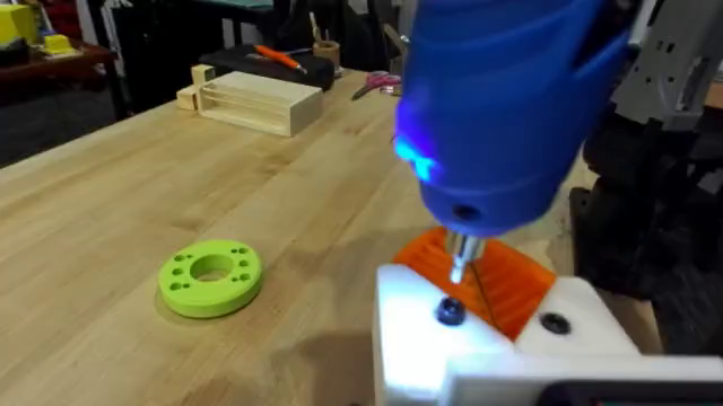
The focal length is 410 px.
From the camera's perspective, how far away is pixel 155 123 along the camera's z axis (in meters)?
0.680

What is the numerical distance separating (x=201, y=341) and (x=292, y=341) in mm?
72

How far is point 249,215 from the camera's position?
18.90 inches

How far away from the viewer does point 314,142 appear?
0.657m

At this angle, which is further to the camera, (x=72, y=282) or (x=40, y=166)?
(x=40, y=166)

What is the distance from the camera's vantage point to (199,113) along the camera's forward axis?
727 mm

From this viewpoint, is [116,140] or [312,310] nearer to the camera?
[312,310]

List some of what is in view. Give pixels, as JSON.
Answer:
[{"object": "white holder", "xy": [496, 337]}, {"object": "dark screw", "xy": [449, 312]}]

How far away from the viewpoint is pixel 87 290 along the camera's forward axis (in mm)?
369

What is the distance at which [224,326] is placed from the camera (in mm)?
345

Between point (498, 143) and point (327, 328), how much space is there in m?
0.295

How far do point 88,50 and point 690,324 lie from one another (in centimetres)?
216.5

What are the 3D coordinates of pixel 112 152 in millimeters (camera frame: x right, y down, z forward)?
(-350, -78, 585)

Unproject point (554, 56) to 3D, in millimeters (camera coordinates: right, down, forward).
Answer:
(36, -27, 75)

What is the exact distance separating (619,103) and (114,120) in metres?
3.057

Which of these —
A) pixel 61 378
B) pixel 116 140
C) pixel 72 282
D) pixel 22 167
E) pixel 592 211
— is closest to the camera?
pixel 61 378

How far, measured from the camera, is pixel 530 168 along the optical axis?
0.089 metres

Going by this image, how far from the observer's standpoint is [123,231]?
0.441 meters
